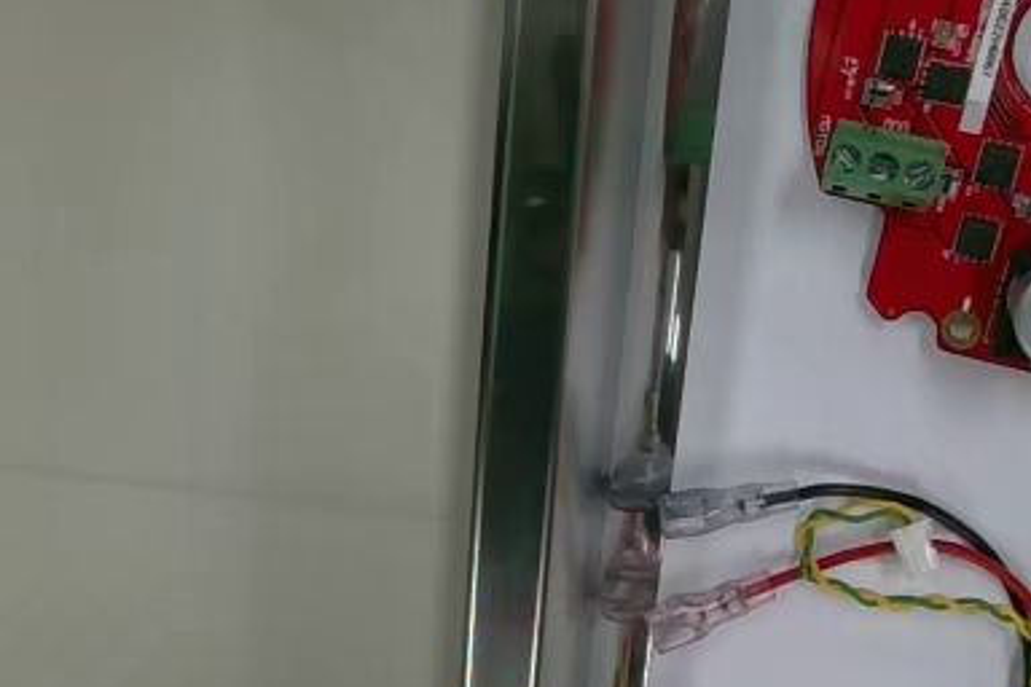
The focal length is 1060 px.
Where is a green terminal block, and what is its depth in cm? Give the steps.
Pixel: (879, 167)
Opposite edges: (829, 156), (942, 179)
Span in pixels = sqrt((942 - 829)^2 + (179 - 156)^2) = 115 px
Physical span ≈ 1.6 cm
Depth = focal length * physical span / span in pixels = 1060 * 1.6 / 115 = 14.7 cm
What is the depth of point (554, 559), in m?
0.147
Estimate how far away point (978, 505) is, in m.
0.169
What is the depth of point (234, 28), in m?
0.160
